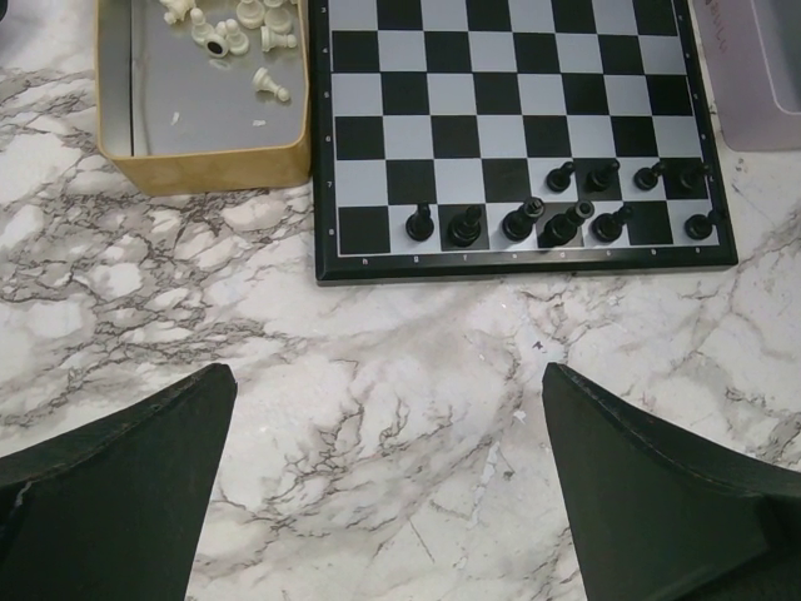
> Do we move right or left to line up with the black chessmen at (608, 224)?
right
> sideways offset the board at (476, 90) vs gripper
52 millimetres right
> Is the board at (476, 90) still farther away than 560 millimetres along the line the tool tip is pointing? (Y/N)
N
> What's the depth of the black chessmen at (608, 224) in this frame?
350 millimetres
